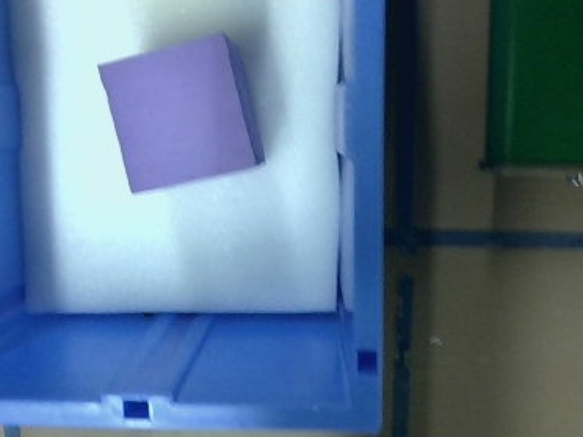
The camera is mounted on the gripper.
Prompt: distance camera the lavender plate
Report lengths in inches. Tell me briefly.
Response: I can't tell, because I don't see any lavender plate.

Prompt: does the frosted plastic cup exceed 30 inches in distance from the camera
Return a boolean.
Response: I don't see the frosted plastic cup anywhere in the frame.

